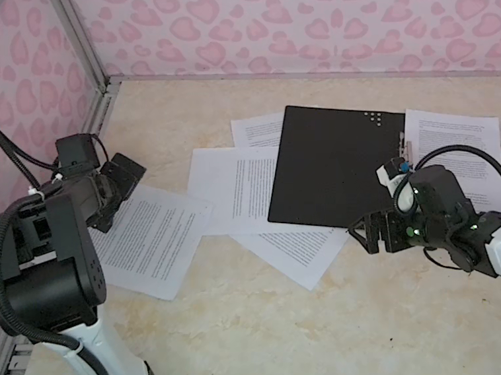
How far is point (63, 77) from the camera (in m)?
1.124
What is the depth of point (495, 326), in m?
0.848
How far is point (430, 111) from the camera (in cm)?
117.7
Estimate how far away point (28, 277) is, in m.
0.497
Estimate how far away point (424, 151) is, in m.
1.086
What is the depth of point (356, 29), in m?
1.167
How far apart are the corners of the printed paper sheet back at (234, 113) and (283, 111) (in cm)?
11.3
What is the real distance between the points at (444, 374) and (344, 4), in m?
0.755
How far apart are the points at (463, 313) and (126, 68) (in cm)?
95.7
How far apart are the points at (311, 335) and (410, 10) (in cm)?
71.7
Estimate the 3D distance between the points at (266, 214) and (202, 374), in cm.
30.0
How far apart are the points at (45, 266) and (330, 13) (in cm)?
80.1
